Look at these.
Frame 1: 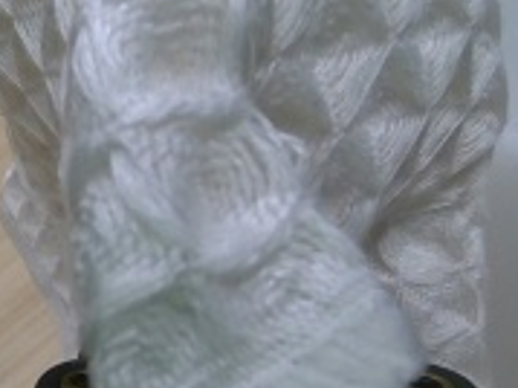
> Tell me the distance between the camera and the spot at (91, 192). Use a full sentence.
In camera coordinates, the spot at (91, 192) has a depth of 6.0 centimeters.
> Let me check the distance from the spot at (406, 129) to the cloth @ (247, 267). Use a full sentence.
A string stretched from the spot at (406, 129) to the cloth @ (247, 267) would measure 3.9 centimeters.
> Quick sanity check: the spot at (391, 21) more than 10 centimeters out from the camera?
No.
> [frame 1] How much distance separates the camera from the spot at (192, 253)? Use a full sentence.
The spot at (192, 253) lies at roughly 6.0 centimeters from the camera.
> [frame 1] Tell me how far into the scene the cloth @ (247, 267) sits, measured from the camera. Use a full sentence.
The cloth @ (247, 267) is at a depth of 6.1 centimeters.
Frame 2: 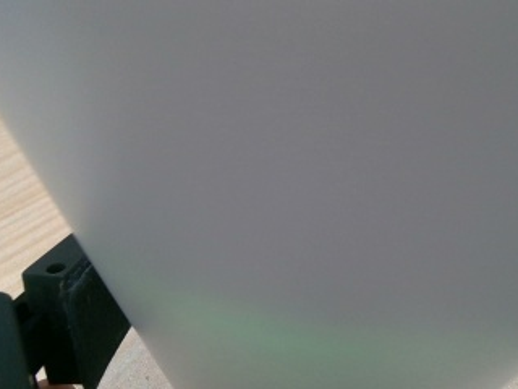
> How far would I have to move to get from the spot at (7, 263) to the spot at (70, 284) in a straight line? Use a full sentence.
As the crow flies, the spot at (7, 263) to the spot at (70, 284) is 10.9 centimeters.
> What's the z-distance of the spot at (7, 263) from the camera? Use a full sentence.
In camera coordinates, the spot at (7, 263) has a depth of 15.3 centimeters.
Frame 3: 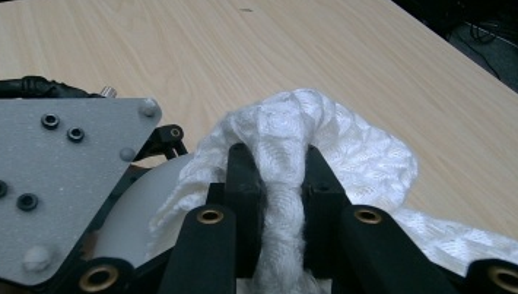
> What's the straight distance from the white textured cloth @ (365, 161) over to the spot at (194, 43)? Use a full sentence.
The distance from the white textured cloth @ (365, 161) to the spot at (194, 43) is 27.0 centimeters.
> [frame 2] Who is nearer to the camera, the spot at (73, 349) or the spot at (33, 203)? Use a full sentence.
Between the spot at (73, 349) and the spot at (33, 203), the one closer to the camera is the spot at (73, 349).
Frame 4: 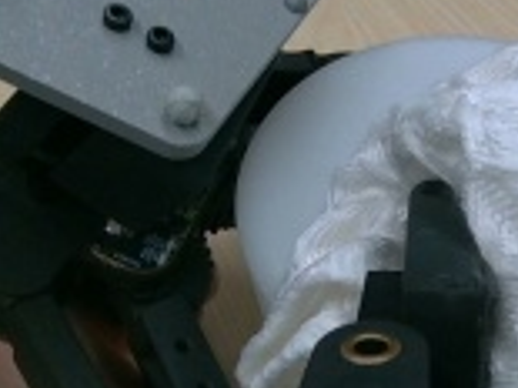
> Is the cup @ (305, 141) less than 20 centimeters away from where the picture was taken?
Yes.
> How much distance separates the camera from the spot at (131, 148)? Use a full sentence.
The distance between the lens and the spot at (131, 148) is 13.9 centimeters.
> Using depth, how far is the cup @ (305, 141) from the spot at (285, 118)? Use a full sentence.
As the crow flies, the cup @ (305, 141) to the spot at (285, 118) is 0.8 centimeters.
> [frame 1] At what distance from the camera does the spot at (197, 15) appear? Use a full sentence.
In camera coordinates, the spot at (197, 15) has a depth of 6.9 centimeters.
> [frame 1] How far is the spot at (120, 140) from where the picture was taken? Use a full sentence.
The spot at (120, 140) appears at a camera distance of 6.2 centimeters.
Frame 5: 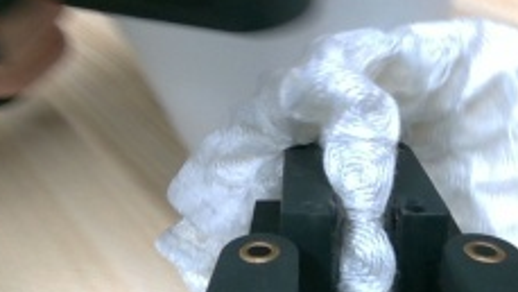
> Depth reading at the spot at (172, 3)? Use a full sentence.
Along the camera's viewing axis, the spot at (172, 3) is 6.8 centimeters out.
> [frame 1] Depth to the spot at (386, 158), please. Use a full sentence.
The distance from the camera to the spot at (386, 158) is 8.9 centimeters.
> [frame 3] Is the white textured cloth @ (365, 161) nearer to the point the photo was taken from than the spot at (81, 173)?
No.
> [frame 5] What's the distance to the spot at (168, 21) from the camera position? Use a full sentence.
The distance from the camera to the spot at (168, 21) is 7.0 centimeters.
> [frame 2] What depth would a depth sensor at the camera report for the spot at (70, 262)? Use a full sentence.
The distance from the camera to the spot at (70, 262) is 7.2 centimeters.
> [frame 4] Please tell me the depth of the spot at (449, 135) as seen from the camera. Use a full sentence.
The spot at (449, 135) sits 8.8 centimeters from the camera.
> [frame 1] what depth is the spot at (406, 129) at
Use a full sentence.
The depth of the spot at (406, 129) is 9.0 centimeters.
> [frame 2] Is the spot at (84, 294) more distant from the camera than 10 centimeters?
No.
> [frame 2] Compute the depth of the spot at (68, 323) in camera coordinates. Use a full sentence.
Looking through the camera, the spot at (68, 323) is about 6.9 centimeters away.
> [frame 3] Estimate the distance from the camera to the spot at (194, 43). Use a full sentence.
The distance between the lens and the spot at (194, 43) is 34.4 centimeters.
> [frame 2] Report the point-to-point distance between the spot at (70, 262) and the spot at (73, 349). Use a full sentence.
A straight line from the spot at (70, 262) to the spot at (73, 349) would be 1.7 centimeters long.
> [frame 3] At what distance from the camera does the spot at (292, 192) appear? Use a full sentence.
From where the picture was taken, the spot at (292, 192) is about 8.2 centimeters away.
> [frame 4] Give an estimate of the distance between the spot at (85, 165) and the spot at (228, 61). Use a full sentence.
A straight line from the spot at (85, 165) to the spot at (228, 61) would be 3.6 centimeters long.
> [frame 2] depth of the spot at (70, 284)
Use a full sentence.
The estimated depth of the spot at (70, 284) from the camera is 6.9 centimeters.
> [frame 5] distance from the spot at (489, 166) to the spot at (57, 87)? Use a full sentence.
distance from the spot at (489, 166) to the spot at (57, 87) is roughly 17.3 centimeters
